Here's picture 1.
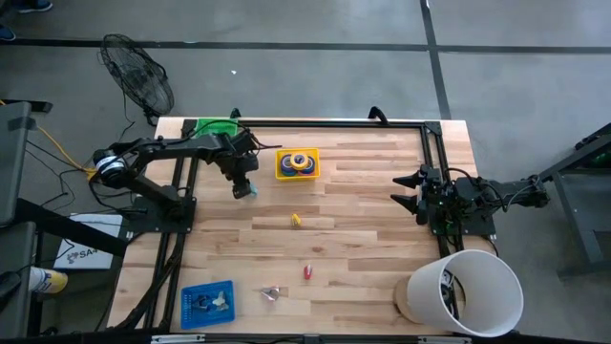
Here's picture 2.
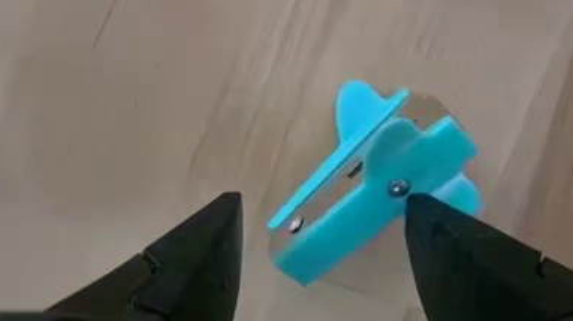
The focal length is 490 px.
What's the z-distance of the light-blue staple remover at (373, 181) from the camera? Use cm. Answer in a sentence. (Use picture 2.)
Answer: The light-blue staple remover at (373, 181) is at a depth of 11.1 cm.
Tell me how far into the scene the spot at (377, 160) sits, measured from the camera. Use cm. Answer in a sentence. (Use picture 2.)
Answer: The photo places the spot at (377, 160) at a depth of 11.0 cm.
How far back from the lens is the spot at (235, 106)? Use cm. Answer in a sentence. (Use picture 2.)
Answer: The photo places the spot at (235, 106) at a depth of 12.3 cm.
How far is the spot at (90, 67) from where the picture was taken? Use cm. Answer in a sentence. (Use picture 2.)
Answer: The distance between the lens and the spot at (90, 67) is 11.3 cm.
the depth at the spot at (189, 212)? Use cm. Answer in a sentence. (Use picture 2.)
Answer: The z-distance from the camera to the spot at (189, 212) is 12.6 cm.
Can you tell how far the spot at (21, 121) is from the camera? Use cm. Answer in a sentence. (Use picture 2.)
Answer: Along the camera's viewing axis, the spot at (21, 121) is 11.3 cm out.
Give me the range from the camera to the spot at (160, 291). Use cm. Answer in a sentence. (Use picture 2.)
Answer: The spot at (160, 291) lies at roughly 6.5 cm from the camera.
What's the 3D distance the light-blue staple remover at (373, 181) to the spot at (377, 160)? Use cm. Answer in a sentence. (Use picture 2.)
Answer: The estimated distance from the spot at (377, 160) to the light-blue staple remover at (373, 181) is 0.5 cm.
